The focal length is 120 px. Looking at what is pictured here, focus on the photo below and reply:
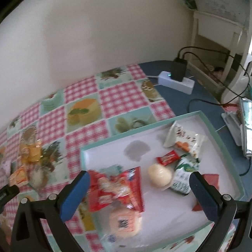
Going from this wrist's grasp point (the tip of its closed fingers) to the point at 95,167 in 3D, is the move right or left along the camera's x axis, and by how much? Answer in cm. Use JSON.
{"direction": "left", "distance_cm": 8.1}

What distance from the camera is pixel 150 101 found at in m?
0.326

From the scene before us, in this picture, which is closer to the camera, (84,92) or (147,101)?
(147,101)

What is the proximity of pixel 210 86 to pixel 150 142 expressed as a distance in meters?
0.374

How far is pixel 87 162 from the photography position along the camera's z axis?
242 millimetres

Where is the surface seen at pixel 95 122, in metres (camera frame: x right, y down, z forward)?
(-0.082, -0.011, 0.311)

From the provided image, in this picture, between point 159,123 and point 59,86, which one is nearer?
point 159,123

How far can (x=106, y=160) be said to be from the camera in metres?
0.244

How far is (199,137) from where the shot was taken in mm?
225

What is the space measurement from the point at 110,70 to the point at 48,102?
0.266 m

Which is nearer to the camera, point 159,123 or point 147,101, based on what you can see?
point 159,123

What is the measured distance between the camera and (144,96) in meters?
0.342

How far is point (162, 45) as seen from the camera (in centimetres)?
41.1

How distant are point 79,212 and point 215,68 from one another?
810 millimetres

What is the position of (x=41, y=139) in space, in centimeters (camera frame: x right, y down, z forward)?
(-27.4, 3.5, 31.1)

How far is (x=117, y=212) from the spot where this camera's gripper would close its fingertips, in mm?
90

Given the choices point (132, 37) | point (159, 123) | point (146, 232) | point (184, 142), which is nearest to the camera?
point (146, 232)

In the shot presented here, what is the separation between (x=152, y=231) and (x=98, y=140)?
0.232m

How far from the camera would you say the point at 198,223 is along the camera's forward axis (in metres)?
0.137

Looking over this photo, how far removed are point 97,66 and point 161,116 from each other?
321 millimetres

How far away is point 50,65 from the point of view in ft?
1.126

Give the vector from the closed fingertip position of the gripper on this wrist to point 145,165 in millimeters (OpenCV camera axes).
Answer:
(24, 31, 102)

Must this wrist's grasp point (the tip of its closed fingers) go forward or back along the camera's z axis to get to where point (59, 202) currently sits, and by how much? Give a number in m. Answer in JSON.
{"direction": "back", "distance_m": 0.067}

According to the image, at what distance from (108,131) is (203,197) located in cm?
25.2

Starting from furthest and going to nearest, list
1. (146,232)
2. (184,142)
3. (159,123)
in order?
(159,123) → (184,142) → (146,232)

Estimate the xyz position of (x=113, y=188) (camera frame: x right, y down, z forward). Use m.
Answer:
(-0.019, 0.084, 0.146)

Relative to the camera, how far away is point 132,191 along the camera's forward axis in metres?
0.148
